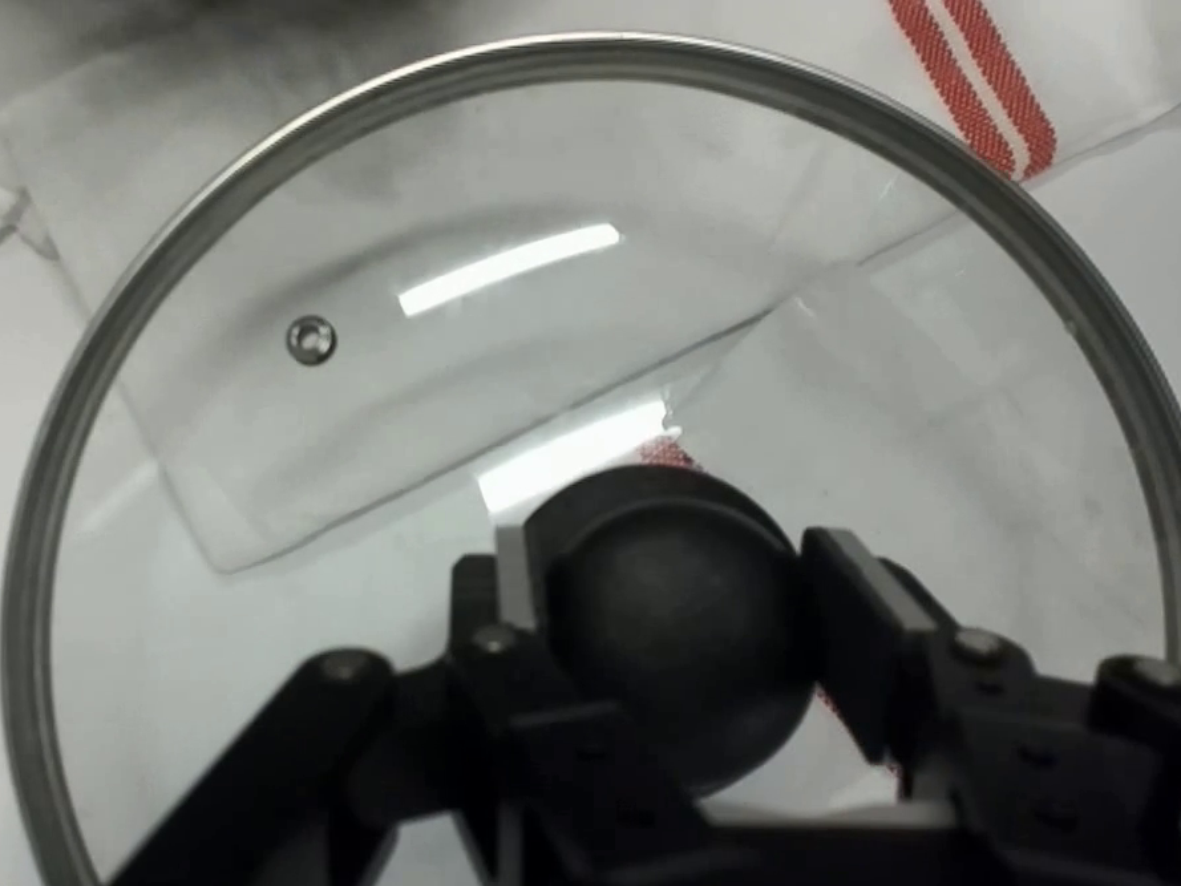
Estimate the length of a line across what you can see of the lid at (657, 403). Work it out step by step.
True size: about 23.8 cm
Endpoints: (13, 536), (1123, 308)
Size in the image = sqrt((1123 - 13)^2 + (536 - 308)^2) = 1133 px
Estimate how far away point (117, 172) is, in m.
0.280
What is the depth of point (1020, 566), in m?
0.287
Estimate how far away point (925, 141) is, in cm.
21.9
